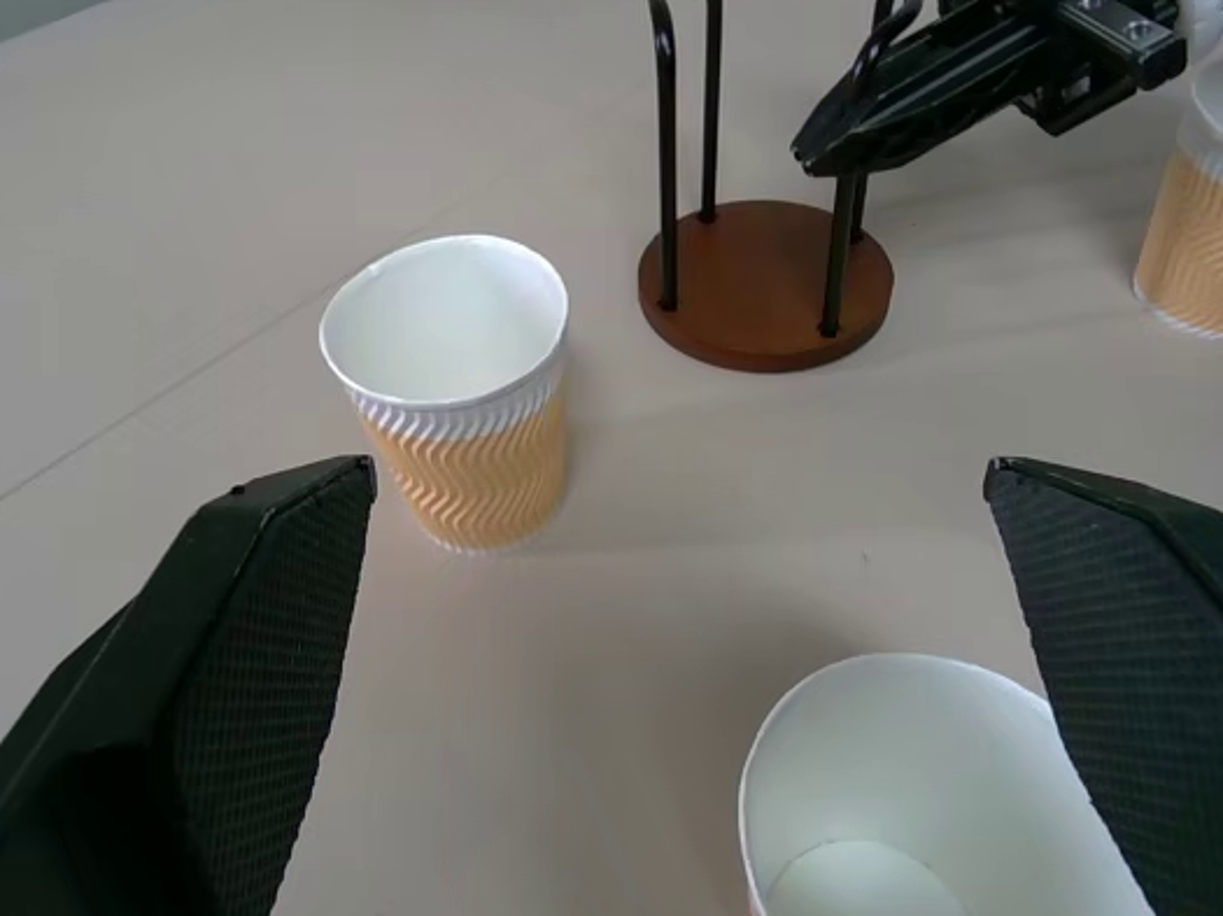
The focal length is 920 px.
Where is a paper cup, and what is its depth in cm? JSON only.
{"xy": [443, 341], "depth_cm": 29.7}
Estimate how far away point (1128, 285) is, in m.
0.371
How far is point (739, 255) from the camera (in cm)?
39.1
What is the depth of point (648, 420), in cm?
35.3
